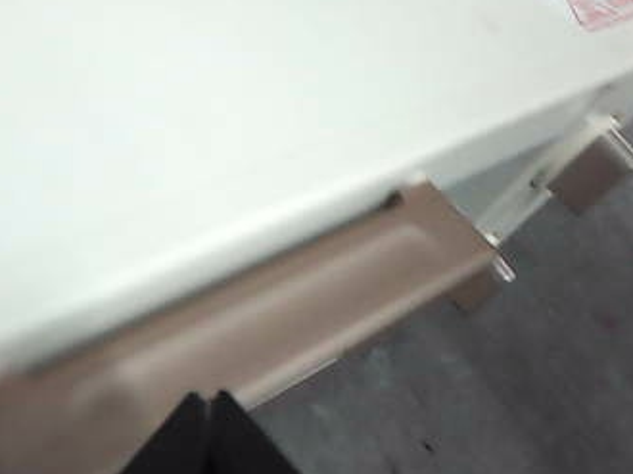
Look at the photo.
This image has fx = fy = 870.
Q1. After mirroring the image horizontally, which of the two has the smaller x coordinate, the red warning sticker at (599, 0) or the oven at (64, 33)?
A1. the red warning sticker

Q2. If the robot finishes with the oven at (64, 33) and moves on to the red warning sticker at (599, 0), is its sideways motion in the image to the right or left?
A2. right

Q3. If a point cloud filter discards everything beyond a cutoff distance, which of the tan handle at (215, 342) or the red warning sticker at (599, 0) could survive while the other is cut?
A3. the tan handle

Q4. Of the left or right border of the picture, which does the tan handle at (215, 342) sit nearer to?
A4. left

